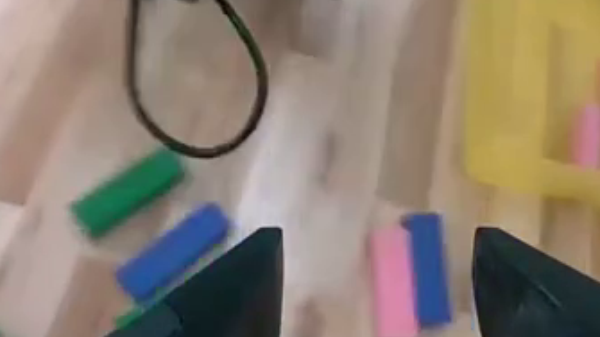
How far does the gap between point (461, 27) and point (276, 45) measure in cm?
16.3

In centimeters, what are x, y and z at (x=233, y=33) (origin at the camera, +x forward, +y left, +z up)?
(45.2, 5.1, 10.5)

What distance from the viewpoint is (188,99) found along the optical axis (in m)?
0.42

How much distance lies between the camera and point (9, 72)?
1.348 feet

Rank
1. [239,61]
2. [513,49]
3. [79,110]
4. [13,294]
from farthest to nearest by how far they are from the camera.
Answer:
[513,49], [239,61], [79,110], [13,294]

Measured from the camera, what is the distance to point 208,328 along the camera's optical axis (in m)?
0.07

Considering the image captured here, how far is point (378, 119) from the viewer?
0.44m

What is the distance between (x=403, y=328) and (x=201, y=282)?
0.32 m

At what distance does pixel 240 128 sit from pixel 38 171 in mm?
137

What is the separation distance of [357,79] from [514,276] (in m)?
0.38

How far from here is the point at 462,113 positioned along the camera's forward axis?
17.98 inches

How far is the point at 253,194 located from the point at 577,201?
0.25 metres

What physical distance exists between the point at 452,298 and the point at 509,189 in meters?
0.10

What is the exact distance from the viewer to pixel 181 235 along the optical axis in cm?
37.4

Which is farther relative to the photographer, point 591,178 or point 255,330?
point 591,178

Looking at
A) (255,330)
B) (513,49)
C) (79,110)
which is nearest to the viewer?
(255,330)

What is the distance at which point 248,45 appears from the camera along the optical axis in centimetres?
44.5

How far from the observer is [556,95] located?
47.7 centimetres

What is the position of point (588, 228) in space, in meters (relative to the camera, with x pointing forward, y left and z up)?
(0.436, -0.223, -0.046)

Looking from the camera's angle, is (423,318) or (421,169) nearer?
(423,318)

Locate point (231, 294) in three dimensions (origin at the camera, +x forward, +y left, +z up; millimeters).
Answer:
(78, 9, -17)

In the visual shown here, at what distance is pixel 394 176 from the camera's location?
42.7 cm
